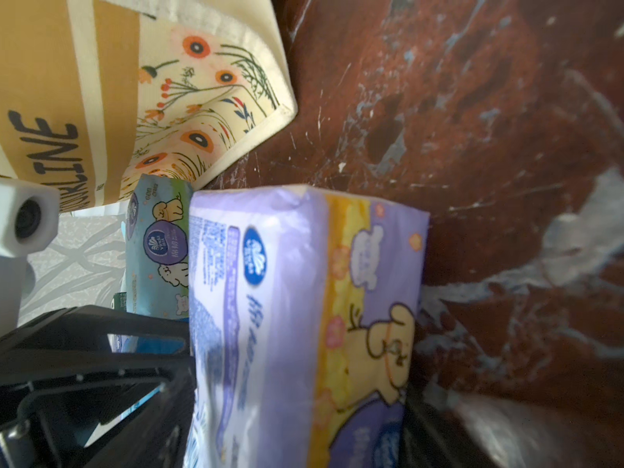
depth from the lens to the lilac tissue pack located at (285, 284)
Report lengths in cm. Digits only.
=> 6.3
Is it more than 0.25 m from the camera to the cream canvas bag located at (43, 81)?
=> No
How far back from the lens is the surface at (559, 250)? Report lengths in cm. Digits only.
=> 7.4
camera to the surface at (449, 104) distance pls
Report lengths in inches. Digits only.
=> 3.7
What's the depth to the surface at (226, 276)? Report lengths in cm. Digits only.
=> 7.9
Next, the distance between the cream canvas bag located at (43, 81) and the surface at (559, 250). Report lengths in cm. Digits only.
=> 21.7
